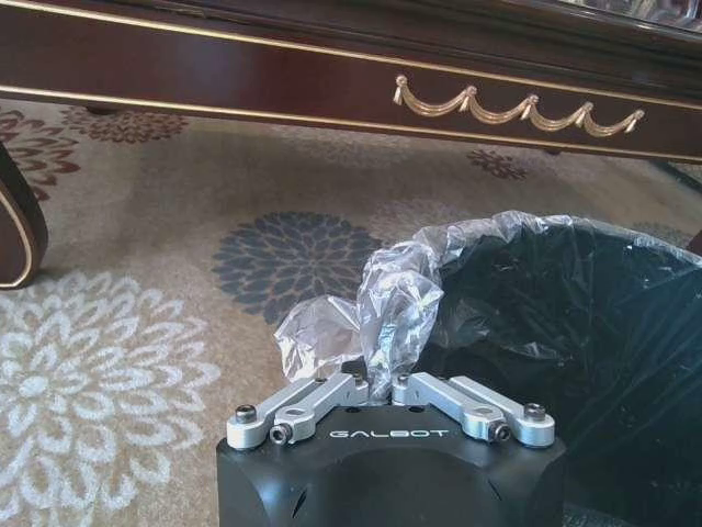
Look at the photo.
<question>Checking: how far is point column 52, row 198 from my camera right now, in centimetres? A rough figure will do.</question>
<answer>84 centimetres</answer>
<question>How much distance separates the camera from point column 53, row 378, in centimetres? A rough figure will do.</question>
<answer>57 centimetres</answer>
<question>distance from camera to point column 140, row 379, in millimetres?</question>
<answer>590 millimetres</answer>
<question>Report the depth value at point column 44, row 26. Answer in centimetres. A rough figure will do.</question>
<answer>45 centimetres</answer>
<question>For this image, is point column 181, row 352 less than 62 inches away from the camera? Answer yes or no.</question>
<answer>yes</answer>
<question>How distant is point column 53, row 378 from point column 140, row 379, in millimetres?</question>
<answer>109 millimetres</answer>
